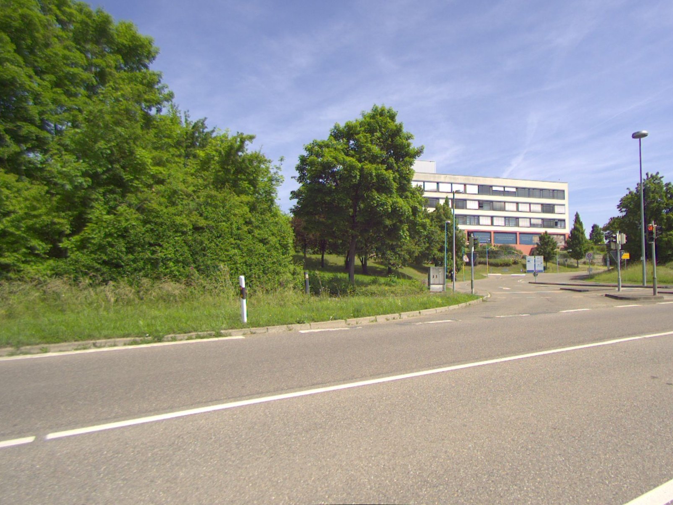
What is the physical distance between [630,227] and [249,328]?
6434 centimetres

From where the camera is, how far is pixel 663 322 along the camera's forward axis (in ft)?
30.1

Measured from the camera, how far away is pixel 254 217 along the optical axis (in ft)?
55.4

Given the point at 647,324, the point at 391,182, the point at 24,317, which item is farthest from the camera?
the point at 391,182

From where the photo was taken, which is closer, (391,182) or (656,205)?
(391,182)

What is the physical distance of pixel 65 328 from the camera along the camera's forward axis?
7.58m

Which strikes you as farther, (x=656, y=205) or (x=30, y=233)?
(x=656, y=205)

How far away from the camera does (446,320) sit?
9857 mm

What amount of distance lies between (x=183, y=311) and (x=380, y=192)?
42.9ft

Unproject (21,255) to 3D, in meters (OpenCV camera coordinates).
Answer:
(-9.80, 0.08, 13.68)

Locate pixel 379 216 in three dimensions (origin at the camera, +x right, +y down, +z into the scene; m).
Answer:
(2.69, -2.17, 25.57)

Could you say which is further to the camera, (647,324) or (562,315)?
(562,315)

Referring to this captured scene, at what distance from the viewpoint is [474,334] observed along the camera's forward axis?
7.88 m

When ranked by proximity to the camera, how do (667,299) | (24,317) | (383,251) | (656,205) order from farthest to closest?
(656,205)
(383,251)
(667,299)
(24,317)

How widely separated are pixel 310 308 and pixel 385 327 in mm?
2217

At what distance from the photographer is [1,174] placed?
530 inches

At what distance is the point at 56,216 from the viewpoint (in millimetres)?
13947

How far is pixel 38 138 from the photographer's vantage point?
16.4 metres

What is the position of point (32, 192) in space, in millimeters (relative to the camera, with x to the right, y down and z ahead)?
(-9693, -1839, 14009)

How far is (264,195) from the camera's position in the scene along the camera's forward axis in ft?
57.8

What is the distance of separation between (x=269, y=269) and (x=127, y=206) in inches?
213

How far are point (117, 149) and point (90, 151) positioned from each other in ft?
5.01

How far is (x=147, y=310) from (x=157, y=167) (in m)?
8.76
